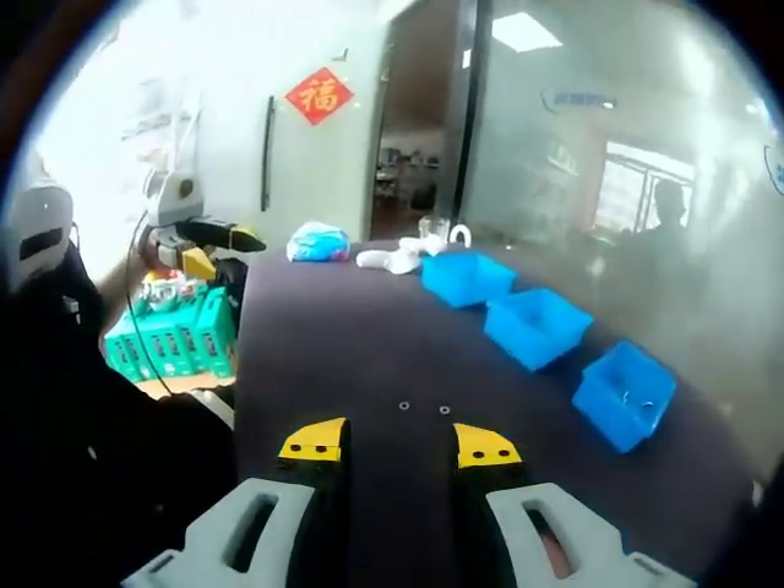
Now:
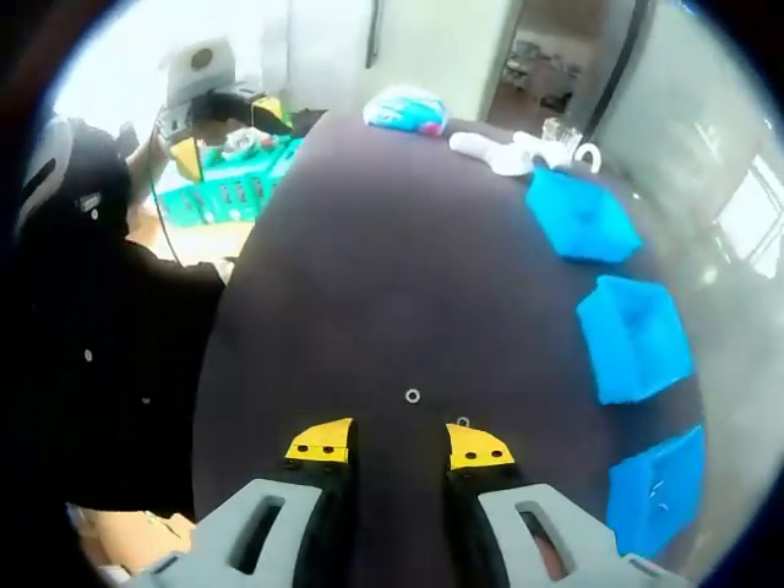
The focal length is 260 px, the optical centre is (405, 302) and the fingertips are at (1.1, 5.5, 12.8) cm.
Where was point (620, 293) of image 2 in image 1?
[511, 305]
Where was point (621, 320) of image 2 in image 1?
[521, 320]
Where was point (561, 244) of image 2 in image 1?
[455, 300]
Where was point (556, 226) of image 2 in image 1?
[448, 289]
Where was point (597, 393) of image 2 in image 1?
[524, 367]
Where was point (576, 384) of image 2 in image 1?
[506, 369]
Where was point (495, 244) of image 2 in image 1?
[412, 315]
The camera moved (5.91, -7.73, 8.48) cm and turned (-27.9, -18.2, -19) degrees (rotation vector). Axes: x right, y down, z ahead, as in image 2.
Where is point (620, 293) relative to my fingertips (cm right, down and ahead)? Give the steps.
Same point in image 1: (511, 305)
Lens distortion: too large to triangulate
Estimated depth ~ 21.4 cm
Right of the camera ~ 23.6 cm
Down from the camera ~ -1.0 cm
Offset = (right, down, depth) - fingertips = (23.6, -1.0, 21.4) - (1.1, 5.5, 12.8) = (22.5, -6.5, 8.6) cm
Between the fingers? no
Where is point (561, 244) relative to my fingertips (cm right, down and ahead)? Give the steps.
Same point in image 1: (455, 300)
Lens distortion: too large to triangulate
Estimated depth ~ 26.4 cm
Right of the camera ~ 18.5 cm
Down from the camera ~ -6.9 cm
Offset = (right, down, depth) - fingertips = (18.5, -6.9, 26.4) - (1.1, 5.5, 12.8) = (17.4, -12.4, 13.6) cm
Between the fingers? no
